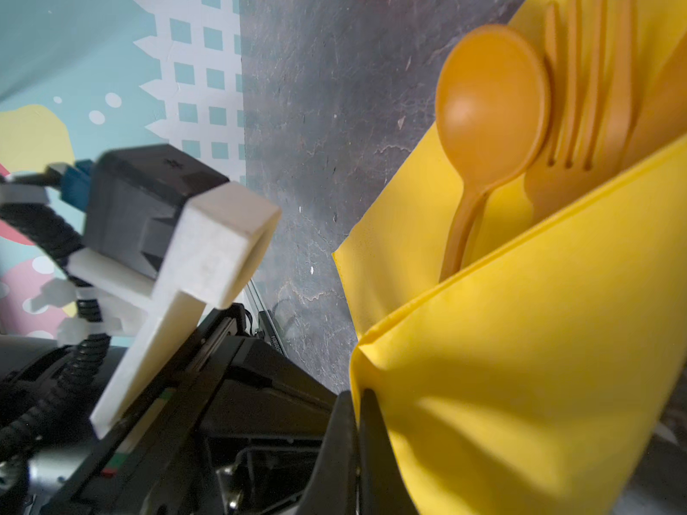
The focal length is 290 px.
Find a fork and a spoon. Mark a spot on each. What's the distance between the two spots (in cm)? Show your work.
Fork: at (576, 163), depth ≈ 7.9 cm
Spoon: at (493, 84), depth ≈ 8.9 cm
Offset across the image ≈ 3.1 cm
Depth offset = 8.9 - 7.9 = 1.0 cm
Distance = √(offset across the image² + depth offset²) = √(3.1² + 1.0²) = 3.3 cm
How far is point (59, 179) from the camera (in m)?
0.089
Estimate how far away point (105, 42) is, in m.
0.455
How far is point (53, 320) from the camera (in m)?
0.535
